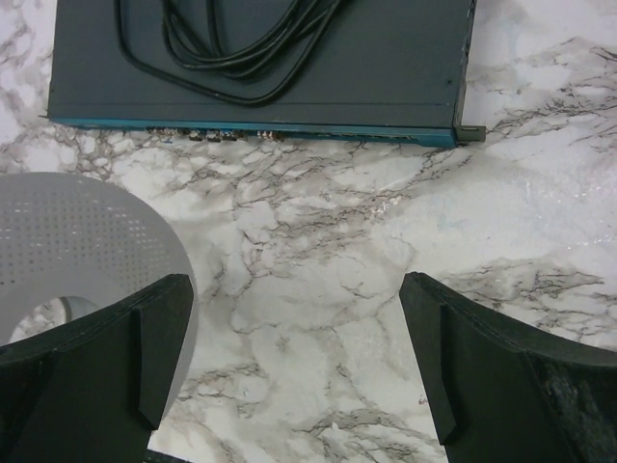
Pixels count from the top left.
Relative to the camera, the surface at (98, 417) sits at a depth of 8.5 centimeters.
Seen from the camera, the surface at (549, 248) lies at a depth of 26.3 centimeters.
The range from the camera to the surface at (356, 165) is 32.1 centimeters.
